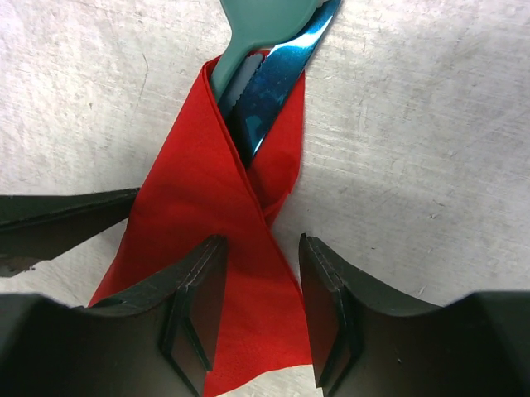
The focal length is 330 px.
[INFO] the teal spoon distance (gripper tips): 3.5 inches
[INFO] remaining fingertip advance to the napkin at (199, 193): 0.5 inches
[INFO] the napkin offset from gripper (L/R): 1.0 inches to the left
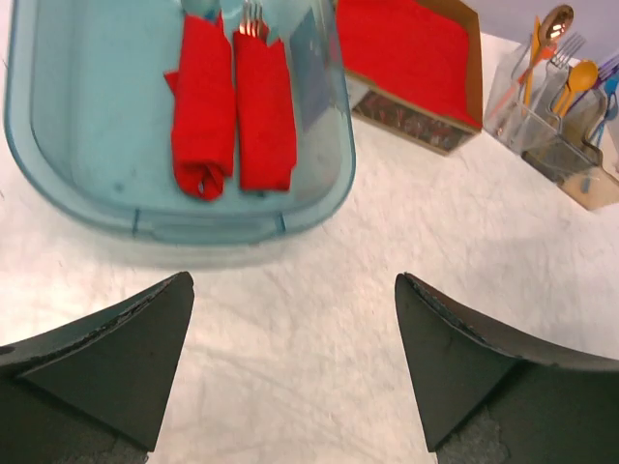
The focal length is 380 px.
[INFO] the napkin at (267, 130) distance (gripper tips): 9.9 inches
